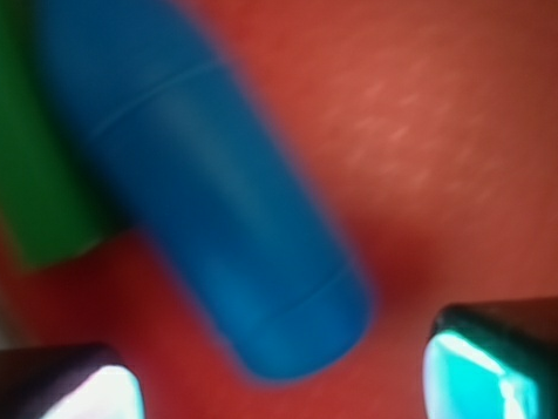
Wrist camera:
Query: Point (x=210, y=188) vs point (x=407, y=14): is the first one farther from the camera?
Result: Nope
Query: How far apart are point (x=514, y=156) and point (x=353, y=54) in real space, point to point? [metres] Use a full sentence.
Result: The distance of point (x=514, y=156) from point (x=353, y=54) is about 0.048 metres.
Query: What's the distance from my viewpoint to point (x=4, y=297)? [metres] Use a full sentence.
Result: Along the camera's viewing axis, point (x=4, y=297) is 0.093 metres out.
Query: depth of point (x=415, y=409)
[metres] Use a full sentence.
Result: Seen from the camera, point (x=415, y=409) lies at a depth of 0.100 metres.
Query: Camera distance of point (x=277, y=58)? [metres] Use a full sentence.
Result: Along the camera's viewing axis, point (x=277, y=58) is 0.091 metres out.
